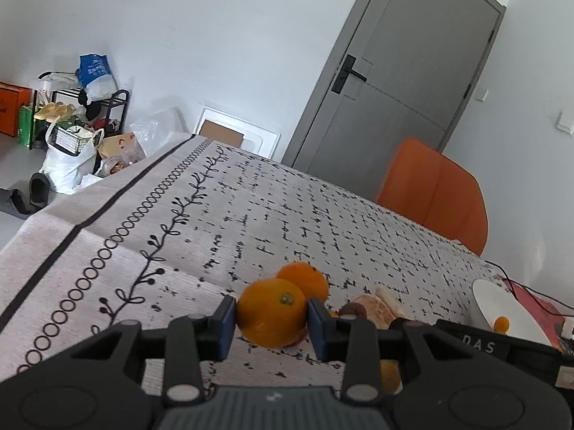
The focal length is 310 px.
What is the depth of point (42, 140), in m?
1.535
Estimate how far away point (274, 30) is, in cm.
140.0
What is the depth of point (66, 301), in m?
0.156
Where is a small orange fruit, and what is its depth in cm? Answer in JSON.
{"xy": [270, 312], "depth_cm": 12.5}
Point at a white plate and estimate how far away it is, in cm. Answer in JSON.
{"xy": [492, 302], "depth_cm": 37.0}
